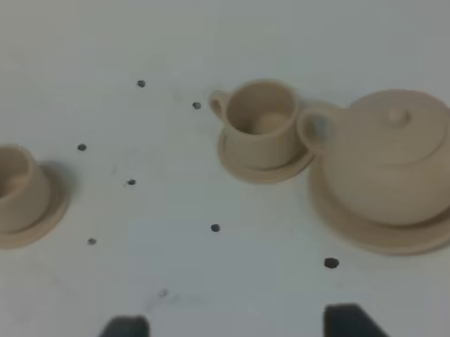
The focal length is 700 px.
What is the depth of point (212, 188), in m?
0.497
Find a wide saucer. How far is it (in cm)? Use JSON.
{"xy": [388, 237], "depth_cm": 43.4}
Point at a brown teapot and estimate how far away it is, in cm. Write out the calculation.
Pixel: (399, 170)
Edges: (357, 99), (436, 215)
Size in the image = √((436 - 357)² + (215 - 99)²) = 140 px
Physical size ≈ 8.4 cm
Distance from the camera = focal length · physical size / size in the image = 700 · 8.4 / 140 = 42.0 cm
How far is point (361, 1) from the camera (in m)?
0.584
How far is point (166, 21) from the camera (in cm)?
61.9
